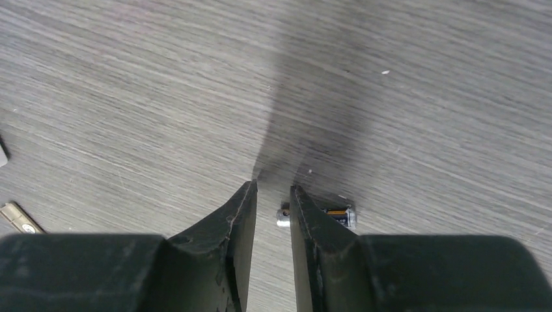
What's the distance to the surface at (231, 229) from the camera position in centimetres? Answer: ~8.5 centimetres
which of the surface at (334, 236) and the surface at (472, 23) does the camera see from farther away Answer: The surface at (472, 23)
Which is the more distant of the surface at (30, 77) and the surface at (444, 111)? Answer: The surface at (30, 77)
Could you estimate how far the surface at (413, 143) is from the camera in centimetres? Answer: ~12.5 centimetres
